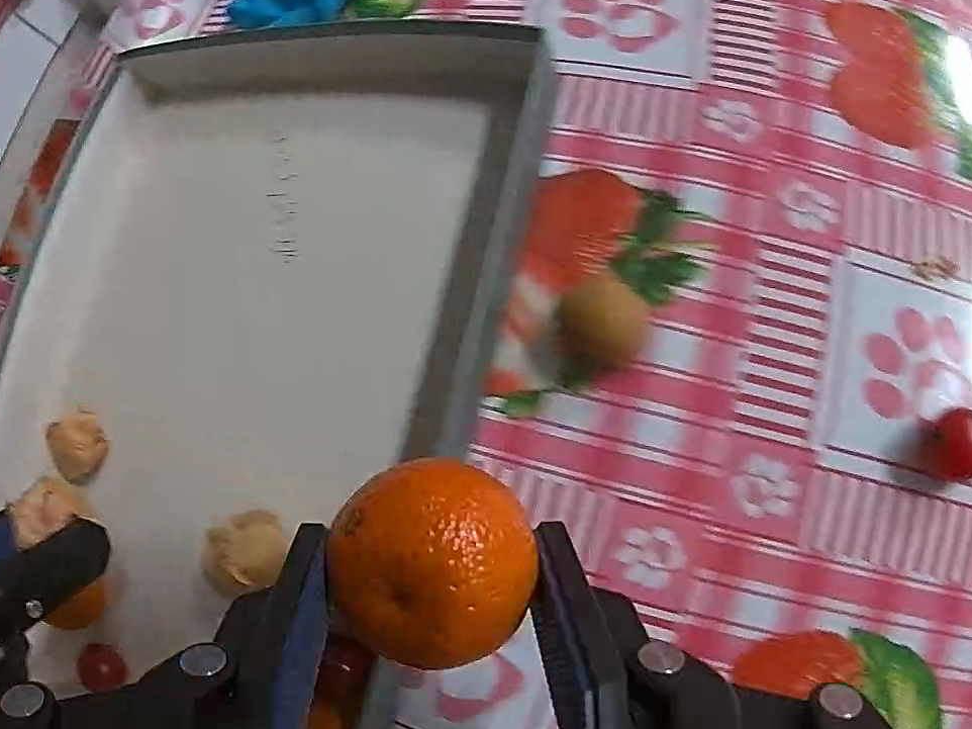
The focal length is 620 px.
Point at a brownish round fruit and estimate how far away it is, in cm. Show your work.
Position in the image: (604, 322)
Endpoints: (570, 289), (637, 357)
Size in pixels = sqrt((637 - 570)**2 + (357 - 289)**2) = 95 px
True size ~ 2.8 cm
Depth = focal length * true size / size in pixels = 620 * 2.8 / 95 = 18.3 cm
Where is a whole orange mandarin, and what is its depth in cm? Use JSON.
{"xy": [433, 575], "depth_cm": 9.8}
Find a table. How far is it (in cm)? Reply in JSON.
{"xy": [848, 201], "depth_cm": 17.1}
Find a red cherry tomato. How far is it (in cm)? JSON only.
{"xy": [961, 443], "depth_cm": 13.2}
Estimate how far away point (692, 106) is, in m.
0.195
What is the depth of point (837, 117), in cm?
17.6
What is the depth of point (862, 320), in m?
0.164
